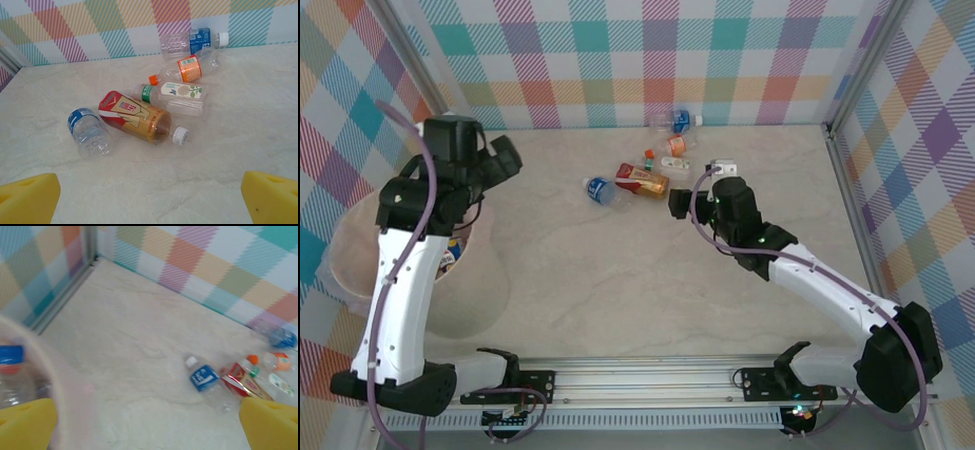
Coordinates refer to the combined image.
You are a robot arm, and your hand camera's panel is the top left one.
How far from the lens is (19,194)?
68 mm

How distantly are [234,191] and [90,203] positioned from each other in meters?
0.239

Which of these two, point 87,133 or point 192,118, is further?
point 192,118

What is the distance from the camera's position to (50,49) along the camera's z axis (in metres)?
0.625

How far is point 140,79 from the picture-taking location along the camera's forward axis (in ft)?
1.570

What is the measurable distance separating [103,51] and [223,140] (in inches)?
17.66

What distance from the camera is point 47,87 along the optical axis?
0.574 metres

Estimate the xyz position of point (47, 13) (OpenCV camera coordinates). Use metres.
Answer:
(-0.284, -0.281, 0.516)

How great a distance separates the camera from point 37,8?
1.675ft

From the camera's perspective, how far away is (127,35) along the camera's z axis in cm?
52.0

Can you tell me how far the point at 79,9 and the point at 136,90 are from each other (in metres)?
0.294

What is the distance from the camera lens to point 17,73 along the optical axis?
0.683m

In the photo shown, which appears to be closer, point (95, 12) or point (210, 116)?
point (210, 116)

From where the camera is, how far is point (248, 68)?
407 millimetres

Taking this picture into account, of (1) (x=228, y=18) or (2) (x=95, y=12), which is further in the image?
(2) (x=95, y=12)

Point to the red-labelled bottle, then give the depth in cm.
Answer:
(135, 122), 32.7 cm

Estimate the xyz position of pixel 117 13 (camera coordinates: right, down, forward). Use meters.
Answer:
(-0.076, -0.257, 0.474)

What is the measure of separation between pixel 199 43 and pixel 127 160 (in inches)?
12.18
